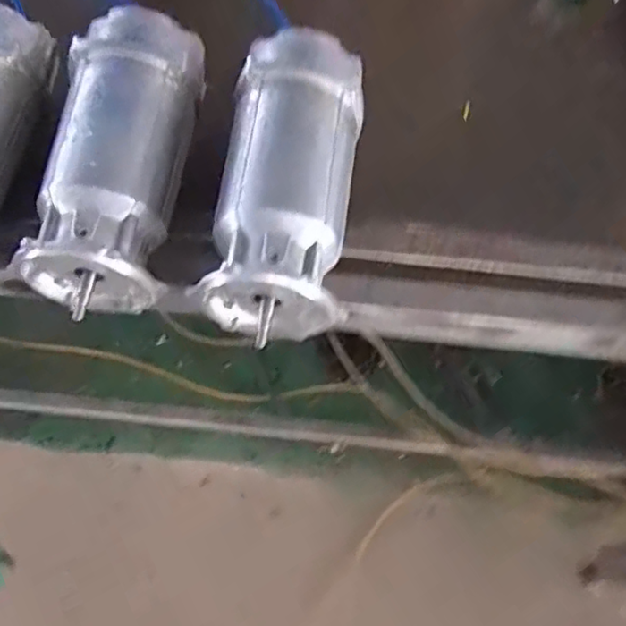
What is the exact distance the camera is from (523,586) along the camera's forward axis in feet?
4.12

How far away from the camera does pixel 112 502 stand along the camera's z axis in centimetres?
131.9

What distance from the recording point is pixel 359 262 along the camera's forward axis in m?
0.67

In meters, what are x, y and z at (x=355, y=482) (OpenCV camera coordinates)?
(0.094, 0.374, 1.375)

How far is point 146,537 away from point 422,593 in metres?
0.58

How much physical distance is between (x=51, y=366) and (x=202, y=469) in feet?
1.46

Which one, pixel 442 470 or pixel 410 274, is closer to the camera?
pixel 410 274

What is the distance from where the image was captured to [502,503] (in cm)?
133.9

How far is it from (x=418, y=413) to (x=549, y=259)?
0.70 meters

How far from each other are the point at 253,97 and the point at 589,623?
1.15 m

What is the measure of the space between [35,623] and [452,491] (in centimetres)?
87.5

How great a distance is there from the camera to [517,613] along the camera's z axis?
4.044 feet

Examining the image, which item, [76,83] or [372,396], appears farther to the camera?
[372,396]

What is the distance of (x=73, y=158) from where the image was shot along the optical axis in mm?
569

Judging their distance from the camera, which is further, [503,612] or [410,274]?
[503,612]

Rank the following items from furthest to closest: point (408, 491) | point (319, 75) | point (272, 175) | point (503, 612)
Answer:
point (408, 491) > point (503, 612) > point (319, 75) > point (272, 175)

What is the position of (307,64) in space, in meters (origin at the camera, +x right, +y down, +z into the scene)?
(-0.006, -0.245, 0.616)

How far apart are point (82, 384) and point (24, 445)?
18.1 centimetres

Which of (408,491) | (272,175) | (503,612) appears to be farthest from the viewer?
(408,491)

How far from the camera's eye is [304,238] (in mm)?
553

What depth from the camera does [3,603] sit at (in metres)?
1.19

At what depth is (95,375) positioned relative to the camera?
147.6cm

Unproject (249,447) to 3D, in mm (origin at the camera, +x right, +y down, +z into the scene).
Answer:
(-142, 300, 1390)
